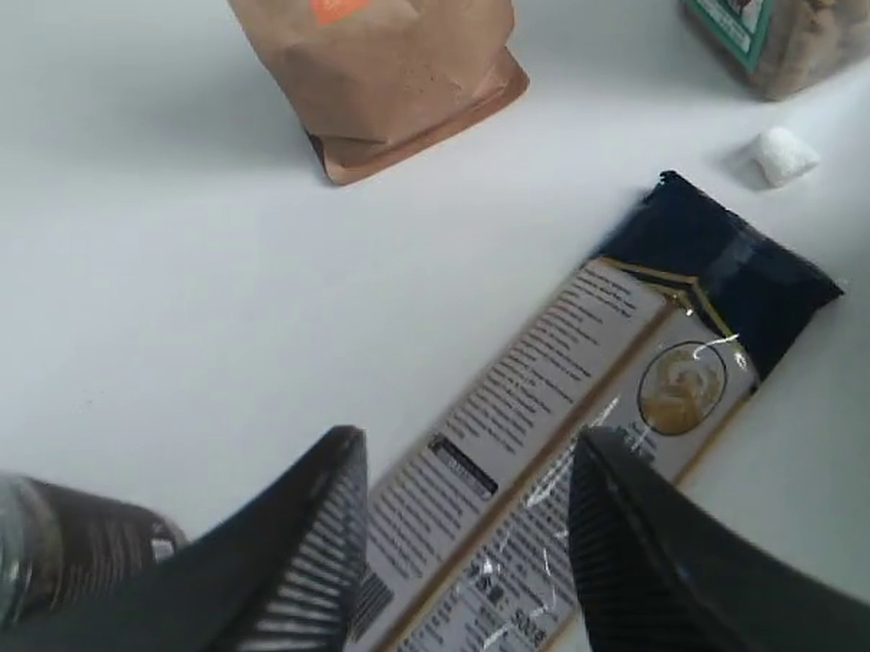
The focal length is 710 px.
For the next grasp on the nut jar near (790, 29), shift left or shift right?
right

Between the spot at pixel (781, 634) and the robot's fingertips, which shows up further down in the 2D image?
the spot at pixel (781, 634)

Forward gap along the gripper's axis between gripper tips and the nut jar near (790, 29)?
~26.1 cm

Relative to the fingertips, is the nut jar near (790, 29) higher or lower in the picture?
higher

